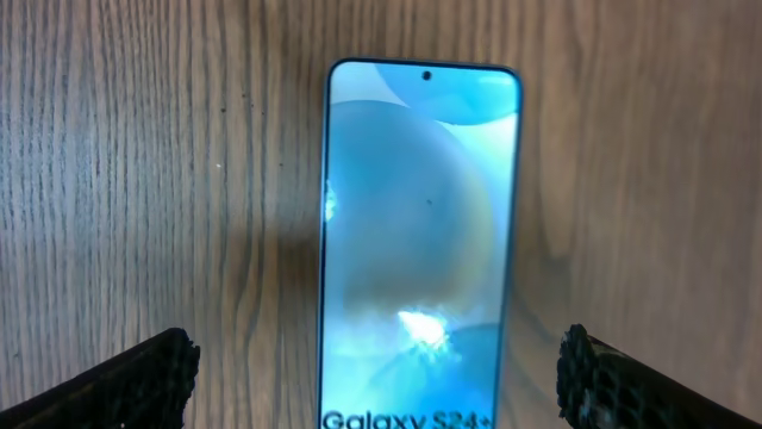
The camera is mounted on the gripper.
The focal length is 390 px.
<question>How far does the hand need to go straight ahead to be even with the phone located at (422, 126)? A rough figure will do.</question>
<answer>~79 mm</answer>
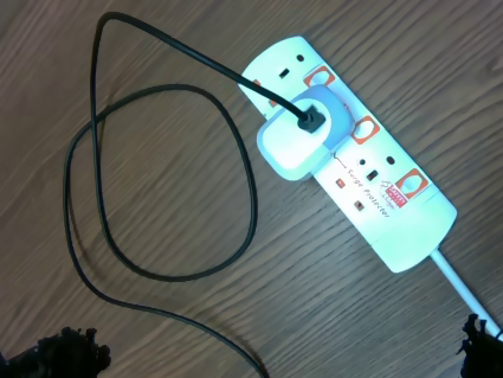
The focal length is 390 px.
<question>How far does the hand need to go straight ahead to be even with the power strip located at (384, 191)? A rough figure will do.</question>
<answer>~196 mm</answer>
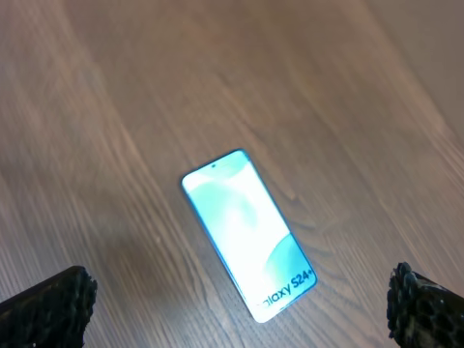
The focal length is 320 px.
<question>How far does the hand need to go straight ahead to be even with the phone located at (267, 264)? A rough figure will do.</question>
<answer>~167 mm</answer>
